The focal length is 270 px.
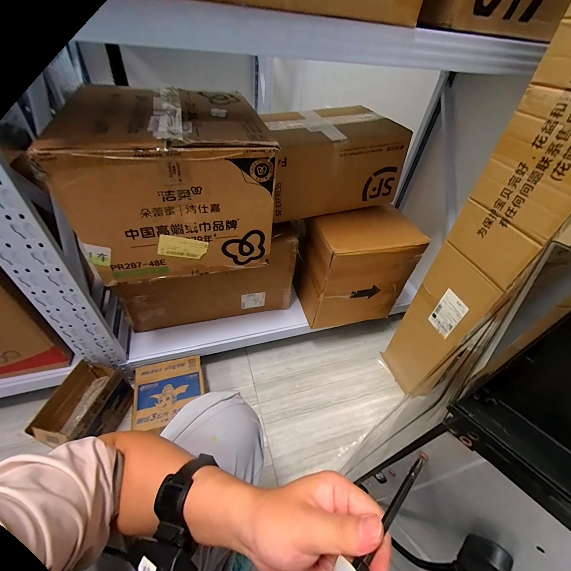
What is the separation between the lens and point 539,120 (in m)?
0.463

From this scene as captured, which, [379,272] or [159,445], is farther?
[379,272]

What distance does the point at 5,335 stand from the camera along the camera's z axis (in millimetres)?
672

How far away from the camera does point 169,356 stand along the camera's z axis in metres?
0.878

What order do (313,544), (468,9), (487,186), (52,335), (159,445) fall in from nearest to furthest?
(313,544), (159,445), (468,9), (487,186), (52,335)

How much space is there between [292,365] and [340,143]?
0.747 meters

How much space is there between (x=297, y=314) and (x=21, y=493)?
82.7 centimetres

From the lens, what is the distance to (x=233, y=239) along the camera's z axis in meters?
0.619

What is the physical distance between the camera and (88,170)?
440 mm

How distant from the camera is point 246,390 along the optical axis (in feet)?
3.062

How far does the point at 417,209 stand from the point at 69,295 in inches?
49.09

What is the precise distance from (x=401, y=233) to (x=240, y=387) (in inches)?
28.62

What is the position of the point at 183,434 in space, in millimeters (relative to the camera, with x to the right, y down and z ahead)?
(-153, 223, 405)

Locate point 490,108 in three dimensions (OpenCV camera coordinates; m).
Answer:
(0.650, -0.561, 0.855)

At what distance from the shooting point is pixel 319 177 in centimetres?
74.4

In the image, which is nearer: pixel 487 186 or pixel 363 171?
pixel 487 186

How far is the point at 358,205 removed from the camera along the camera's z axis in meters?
0.831

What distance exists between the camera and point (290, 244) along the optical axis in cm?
80.6

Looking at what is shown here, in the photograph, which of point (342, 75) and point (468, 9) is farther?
point (342, 75)

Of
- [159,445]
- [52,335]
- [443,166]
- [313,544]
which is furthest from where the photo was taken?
[443,166]

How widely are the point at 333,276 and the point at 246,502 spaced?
60.5 cm

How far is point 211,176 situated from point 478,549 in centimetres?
57.6

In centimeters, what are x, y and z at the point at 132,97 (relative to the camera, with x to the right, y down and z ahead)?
(-34.4, -42.3, 60.8)
